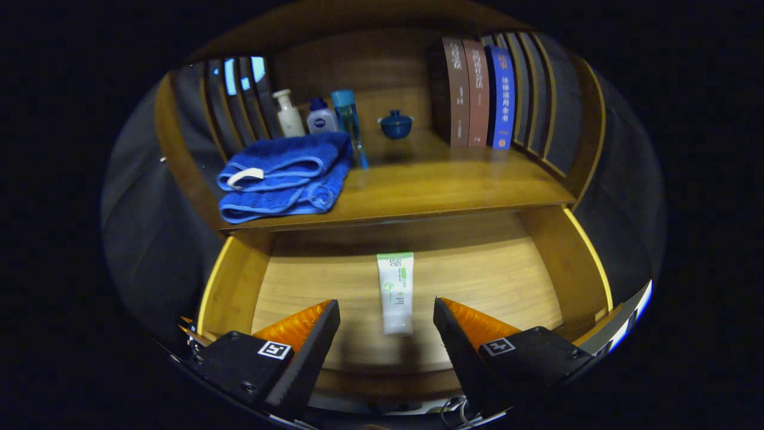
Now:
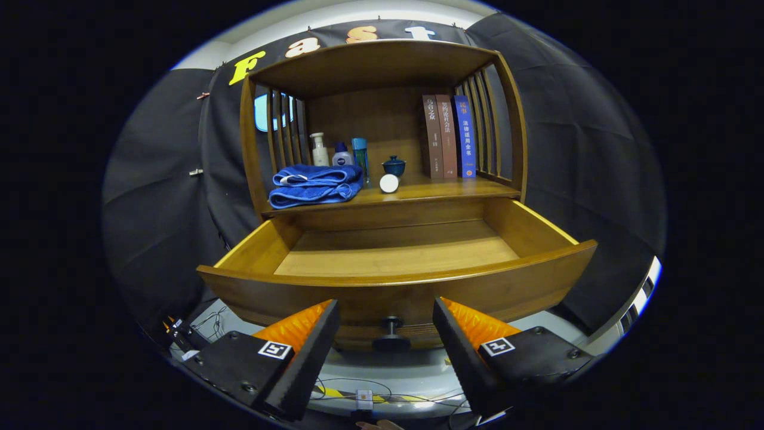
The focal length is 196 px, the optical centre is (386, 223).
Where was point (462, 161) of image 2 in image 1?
[496, 128]
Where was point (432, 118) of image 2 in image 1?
[457, 67]
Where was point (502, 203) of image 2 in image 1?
[547, 210]
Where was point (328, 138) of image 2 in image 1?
[300, 93]
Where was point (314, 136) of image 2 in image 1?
[278, 95]
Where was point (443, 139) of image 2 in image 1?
[472, 96]
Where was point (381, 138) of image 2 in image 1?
[377, 86]
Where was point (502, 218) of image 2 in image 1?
[543, 220]
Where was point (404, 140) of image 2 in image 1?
[409, 89]
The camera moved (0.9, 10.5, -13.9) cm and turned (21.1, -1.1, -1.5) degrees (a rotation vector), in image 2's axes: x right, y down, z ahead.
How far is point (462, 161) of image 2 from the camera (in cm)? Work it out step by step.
Same point in image 1: (496, 128)
Lens distortion: too large to triangulate
Estimated depth: about 46.7 cm
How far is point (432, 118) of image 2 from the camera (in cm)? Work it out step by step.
Same point in image 1: (457, 67)
Lens distortion: too large to triangulate
Estimated depth: about 42.3 cm
